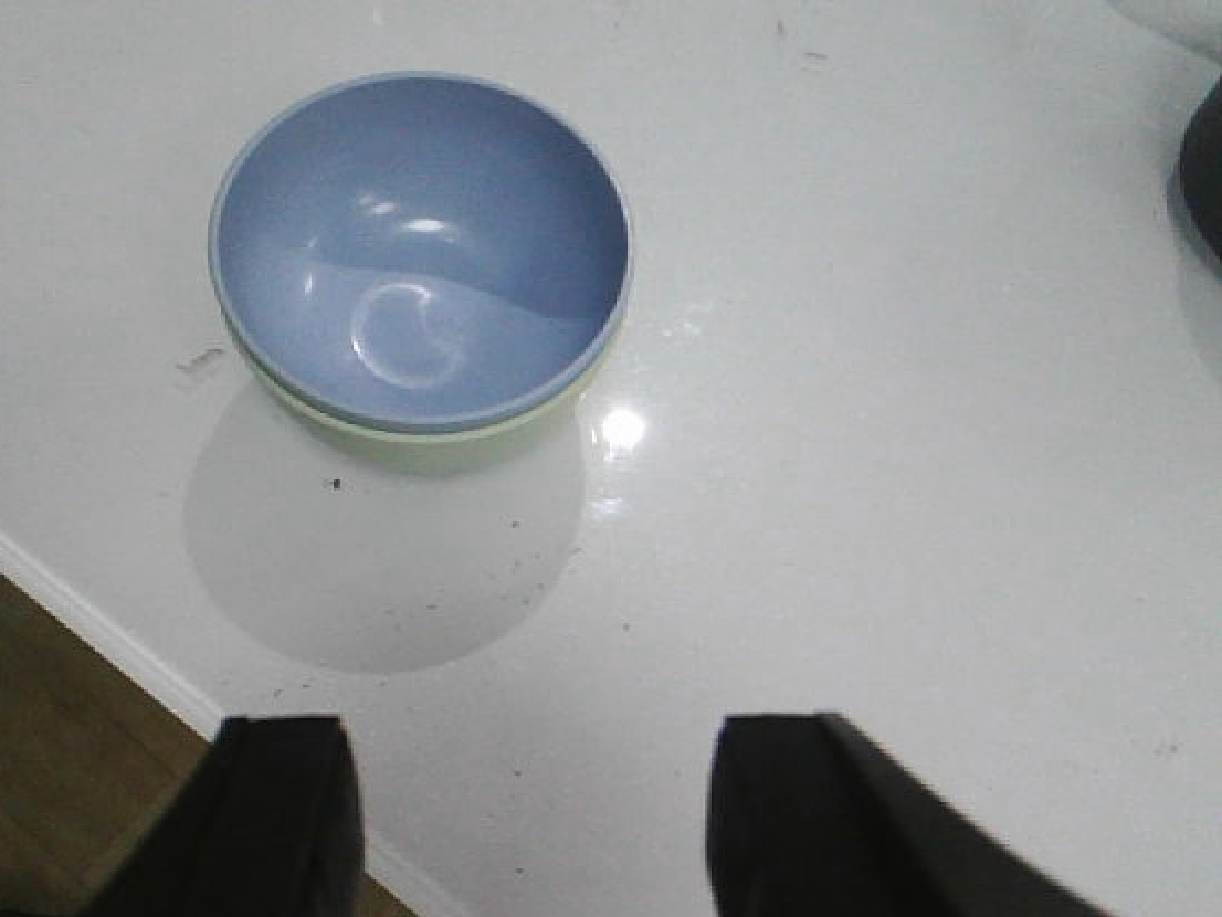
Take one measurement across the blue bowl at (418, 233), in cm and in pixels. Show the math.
Actual span ≈ 13.2 cm
Opposite edges: (211, 254), (628, 254)
Span in the image = 628 - 211 = 417 px
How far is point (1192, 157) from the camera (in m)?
0.464
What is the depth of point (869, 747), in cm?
10.3
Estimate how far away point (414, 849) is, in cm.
32.8
